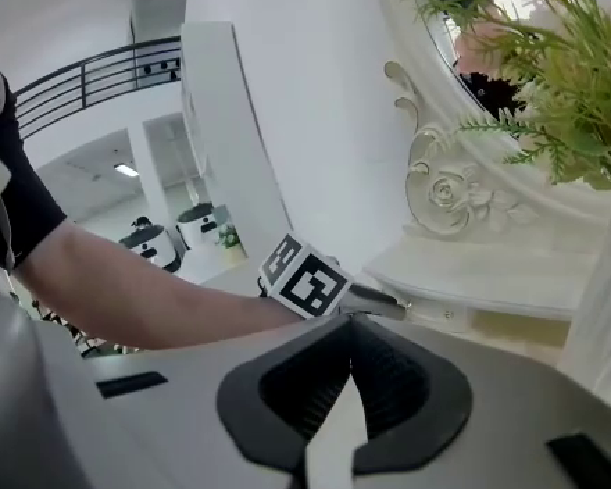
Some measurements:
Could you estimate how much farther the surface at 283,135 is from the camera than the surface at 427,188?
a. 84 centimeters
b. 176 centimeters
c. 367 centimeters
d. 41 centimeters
d
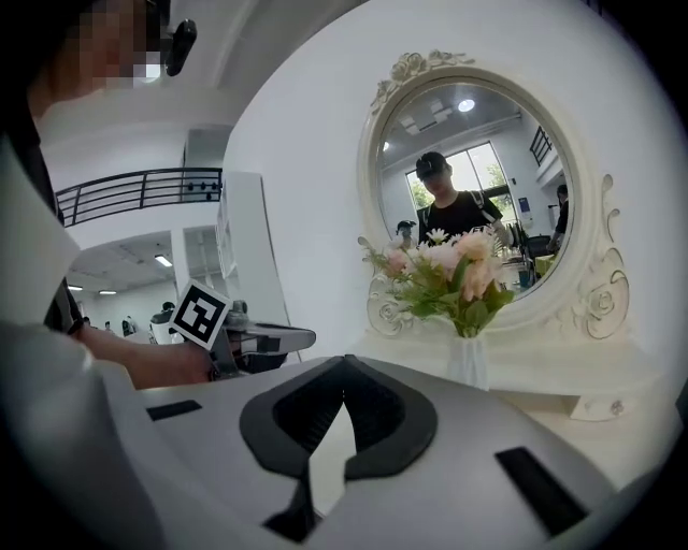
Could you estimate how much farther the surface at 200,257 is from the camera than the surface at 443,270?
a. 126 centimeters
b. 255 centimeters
b
